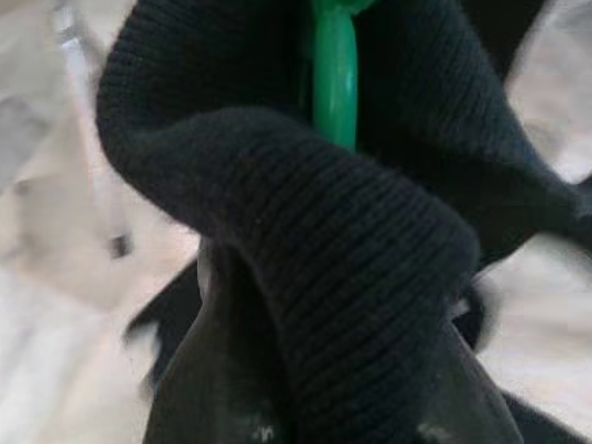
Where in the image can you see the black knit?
[344, 255]

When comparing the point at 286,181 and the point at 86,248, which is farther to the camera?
the point at 86,248

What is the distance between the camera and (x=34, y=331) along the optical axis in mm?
782

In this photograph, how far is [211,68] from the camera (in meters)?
0.07

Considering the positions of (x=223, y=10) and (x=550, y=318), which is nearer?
(x=223, y=10)

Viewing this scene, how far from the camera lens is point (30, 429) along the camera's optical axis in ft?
2.32

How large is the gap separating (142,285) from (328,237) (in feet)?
2.68

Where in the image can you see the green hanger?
[343, 23]

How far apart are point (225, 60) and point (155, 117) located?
0.01 meters

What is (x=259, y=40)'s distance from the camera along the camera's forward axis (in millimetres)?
76

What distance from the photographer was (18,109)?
1020 millimetres

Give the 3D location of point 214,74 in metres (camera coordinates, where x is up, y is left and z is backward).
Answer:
(0.021, 0.012, -0.076)

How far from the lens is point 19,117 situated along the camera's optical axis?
100.9cm

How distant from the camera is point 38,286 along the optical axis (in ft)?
2.69

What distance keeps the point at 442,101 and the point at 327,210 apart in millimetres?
29

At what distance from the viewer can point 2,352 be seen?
2.503 ft

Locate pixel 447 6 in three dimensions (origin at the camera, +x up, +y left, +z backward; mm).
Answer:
(28, -20, -73)

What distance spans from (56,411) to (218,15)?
0.78 meters
